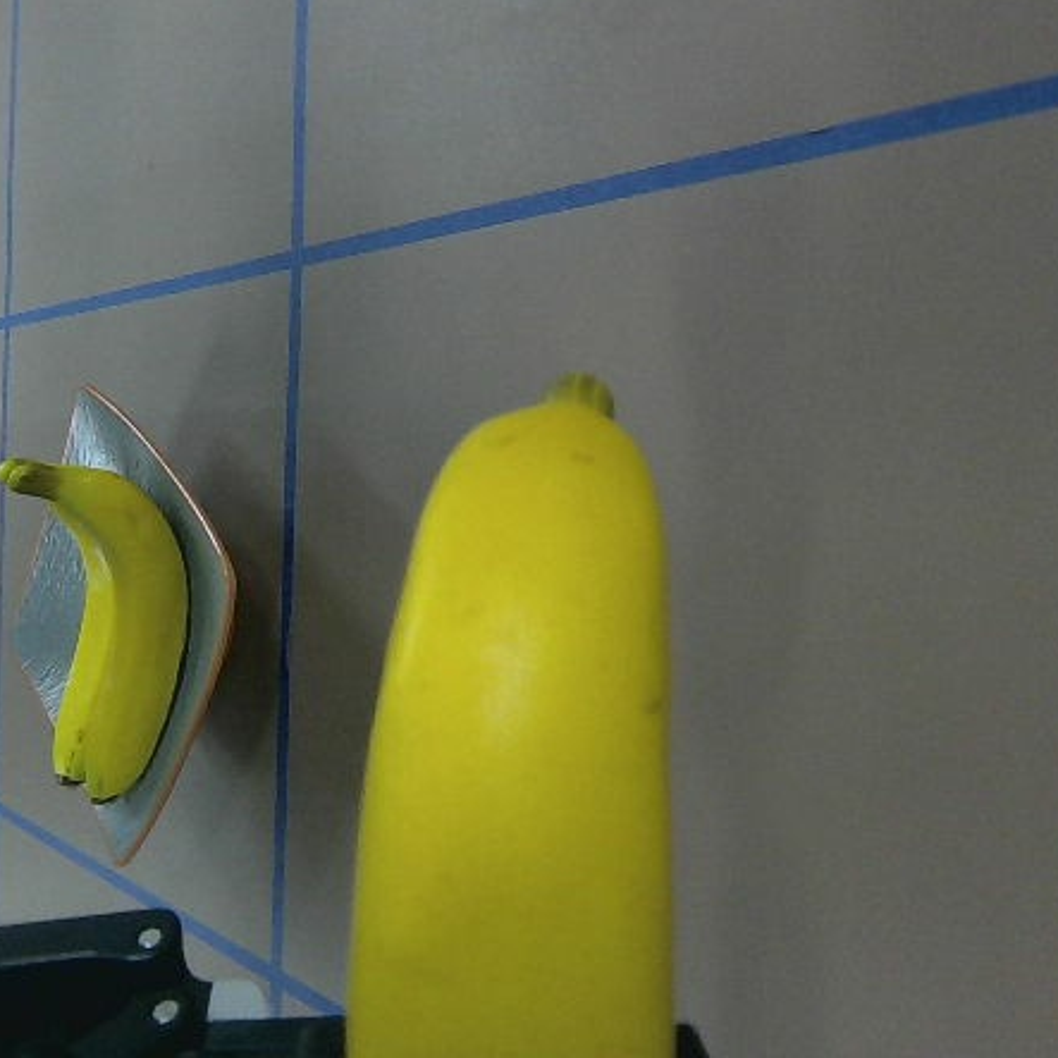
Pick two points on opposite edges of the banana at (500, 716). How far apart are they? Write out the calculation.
True span ~ 3.4 cm
Endpoints: (376, 716), (667, 716)
Span in the image = 667 - 376 = 291 px
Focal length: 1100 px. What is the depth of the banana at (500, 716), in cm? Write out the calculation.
Distance = focal length * true span / span in the image = 1100 * 3.4 / 291 = 12.9 cm
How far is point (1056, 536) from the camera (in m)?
0.324
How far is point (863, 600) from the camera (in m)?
0.367
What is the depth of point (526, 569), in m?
0.132
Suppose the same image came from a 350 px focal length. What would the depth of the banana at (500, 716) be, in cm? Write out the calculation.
Distance = focal length * true span / span in the image = 350 * 3.4 / 291 = 4.1 cm
